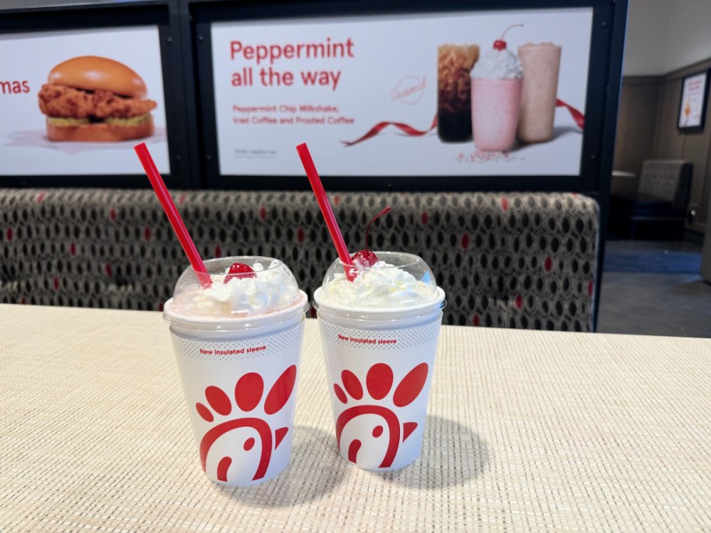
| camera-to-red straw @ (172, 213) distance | 47.1 cm |
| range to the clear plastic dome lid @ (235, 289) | 45.1 cm |
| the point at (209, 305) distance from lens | 45.2 cm |
